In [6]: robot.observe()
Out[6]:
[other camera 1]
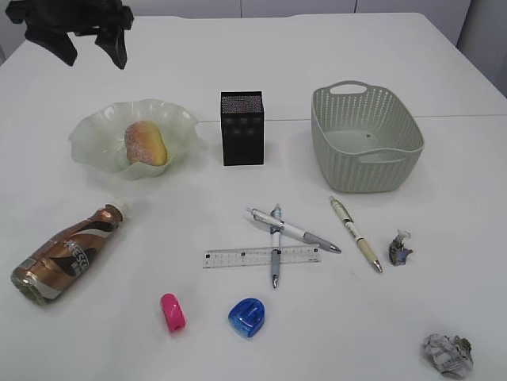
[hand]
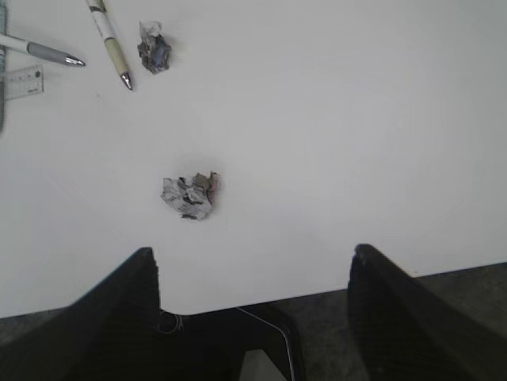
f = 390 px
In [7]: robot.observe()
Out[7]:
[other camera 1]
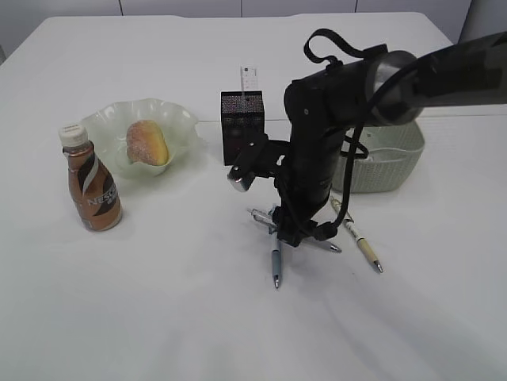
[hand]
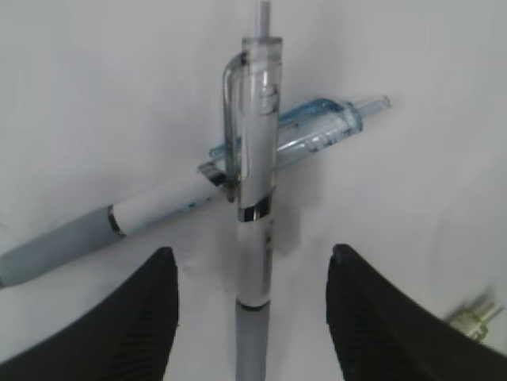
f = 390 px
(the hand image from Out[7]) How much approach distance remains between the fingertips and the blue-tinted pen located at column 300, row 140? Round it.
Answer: 2 centimeters
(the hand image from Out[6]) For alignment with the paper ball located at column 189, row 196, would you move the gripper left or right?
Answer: left
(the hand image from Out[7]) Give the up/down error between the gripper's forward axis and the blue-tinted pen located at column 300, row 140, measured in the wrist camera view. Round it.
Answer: 3 centimeters up
